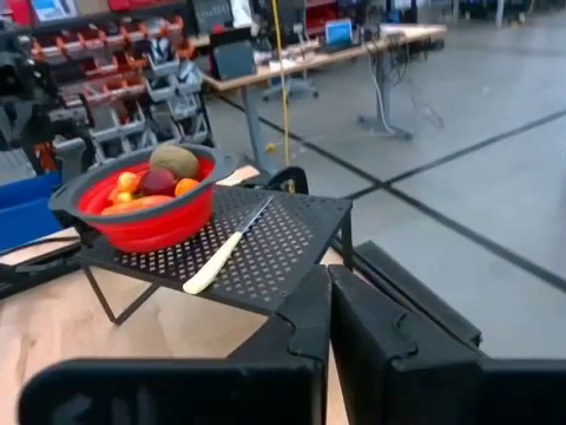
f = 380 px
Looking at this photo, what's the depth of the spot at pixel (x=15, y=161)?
approx. 2526 millimeters
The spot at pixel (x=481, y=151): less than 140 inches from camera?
yes
